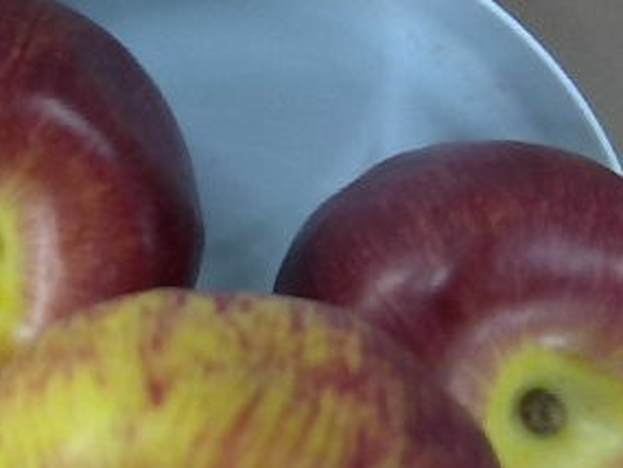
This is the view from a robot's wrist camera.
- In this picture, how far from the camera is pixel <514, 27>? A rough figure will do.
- Roughly 195 mm.
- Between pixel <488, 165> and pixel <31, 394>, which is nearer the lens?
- Pixel <31, 394>.
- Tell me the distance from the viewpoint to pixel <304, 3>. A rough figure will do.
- Roughly 201 mm.
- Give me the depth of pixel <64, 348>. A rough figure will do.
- Roughly 115 mm.
